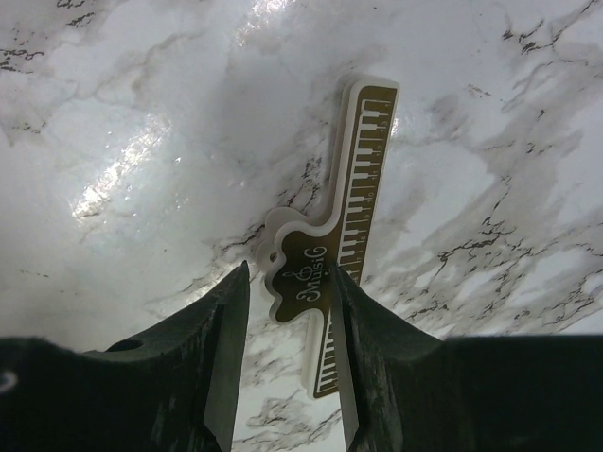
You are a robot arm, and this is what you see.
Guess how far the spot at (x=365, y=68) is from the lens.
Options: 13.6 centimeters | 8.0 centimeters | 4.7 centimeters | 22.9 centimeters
13.6 centimeters
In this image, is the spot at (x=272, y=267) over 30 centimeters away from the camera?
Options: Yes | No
No
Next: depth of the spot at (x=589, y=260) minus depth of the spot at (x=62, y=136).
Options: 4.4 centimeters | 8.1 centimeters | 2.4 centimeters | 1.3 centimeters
4.4 centimeters
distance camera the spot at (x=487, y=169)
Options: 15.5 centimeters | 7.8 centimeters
15.5 centimeters
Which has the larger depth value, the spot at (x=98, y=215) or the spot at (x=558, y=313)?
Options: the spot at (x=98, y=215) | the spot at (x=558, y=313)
the spot at (x=558, y=313)
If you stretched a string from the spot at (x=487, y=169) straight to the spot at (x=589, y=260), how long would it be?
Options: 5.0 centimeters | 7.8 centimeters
7.8 centimeters
